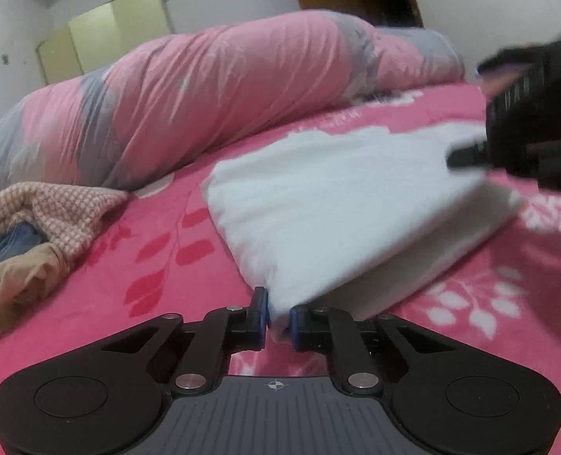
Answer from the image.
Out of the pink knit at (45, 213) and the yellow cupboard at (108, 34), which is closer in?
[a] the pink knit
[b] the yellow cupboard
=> a
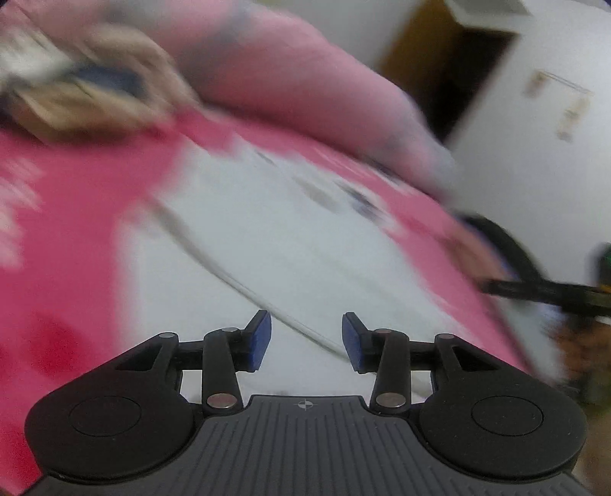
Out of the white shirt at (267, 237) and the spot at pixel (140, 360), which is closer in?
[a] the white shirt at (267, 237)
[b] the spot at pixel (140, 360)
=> b
